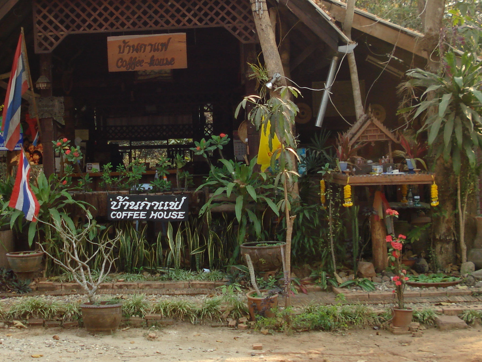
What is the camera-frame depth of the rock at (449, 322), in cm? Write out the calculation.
Opposite edges: (435, 324), (465, 322)
True span parallel to the image plane ~ 30.2 cm
Span in pixels = sqrt((465 - 435)**2 + (324 - 322)**2) = 30 px
Focal length ~ 620 px
Depth = focal length * true span / span in pixels = 620 * 30.2 / 30 = 624.1 cm
